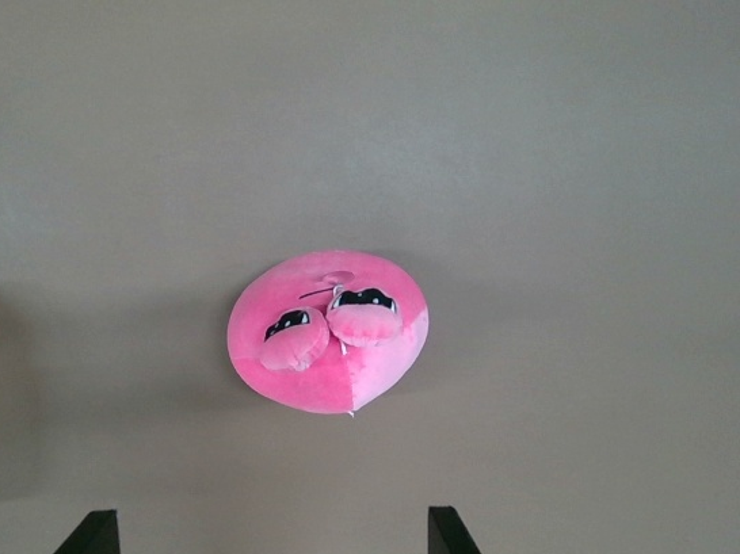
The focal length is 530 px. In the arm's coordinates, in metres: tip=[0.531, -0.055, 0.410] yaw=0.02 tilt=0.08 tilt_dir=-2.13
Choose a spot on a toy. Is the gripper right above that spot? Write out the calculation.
Toy: at (328, 328)
Spot straight below the gripper: (305, 348)
Error right in the image ≈ 0.017 m
Error up in the image ≈ 0.013 m
Image right, in the arm's axes = (cos(yaw), sin(yaw)) = (cos(0.02), sin(0.02)) = (1.000, 0.020)
Image up, in the arm's axes = (-sin(yaw), cos(yaw)) = (-0.020, 1.000)
Move = error right · image right + error up · image up = 0.017 · (1.000, 0.020) + 0.013 · (-0.020, 1.000) = (0.017, 0.013) m
Goal = tip + move = (0.531, -0.055) + (0.017, 0.013) = (0.548, -0.042) m
Length of the move = √(0.017² + 0.013²) = 0.021 m
Lined up (within 0.02 m)? 0.021 ≥ 0.02, so no
